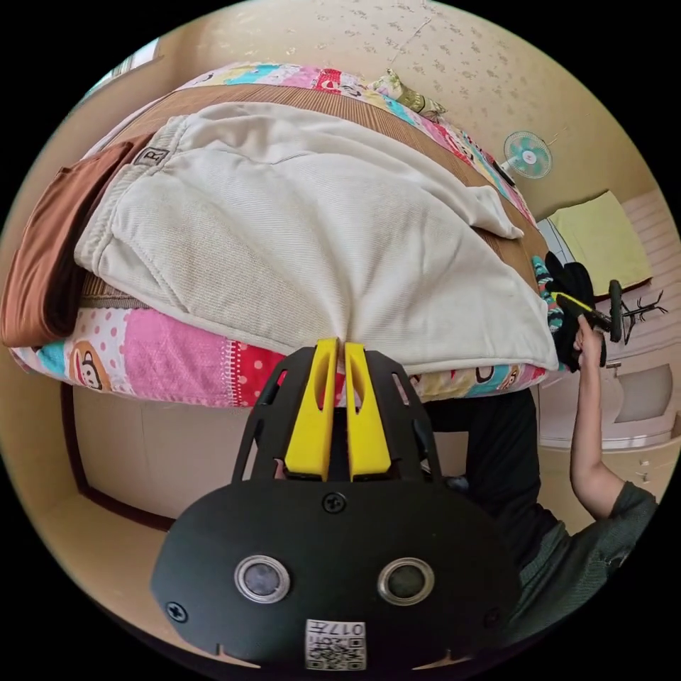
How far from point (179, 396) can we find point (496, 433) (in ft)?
2.60

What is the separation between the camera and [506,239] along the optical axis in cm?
52.7

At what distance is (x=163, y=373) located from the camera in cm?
16.0

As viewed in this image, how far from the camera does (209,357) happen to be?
17.9cm

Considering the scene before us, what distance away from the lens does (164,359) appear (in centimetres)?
15.9

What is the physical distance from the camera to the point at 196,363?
174 mm

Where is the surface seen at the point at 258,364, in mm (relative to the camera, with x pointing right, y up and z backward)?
(-88, -17, -200)

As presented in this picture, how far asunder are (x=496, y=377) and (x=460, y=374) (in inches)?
5.81

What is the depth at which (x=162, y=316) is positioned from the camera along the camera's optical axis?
0.16m

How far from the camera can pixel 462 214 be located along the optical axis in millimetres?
366

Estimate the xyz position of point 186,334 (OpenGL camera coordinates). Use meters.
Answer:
(-0.158, 0.014, -0.167)

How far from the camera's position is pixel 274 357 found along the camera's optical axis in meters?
0.20

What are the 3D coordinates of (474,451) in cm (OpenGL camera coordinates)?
(45.3, -35.3, -54.6)

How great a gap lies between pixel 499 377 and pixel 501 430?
307 mm

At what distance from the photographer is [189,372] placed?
0.17 meters
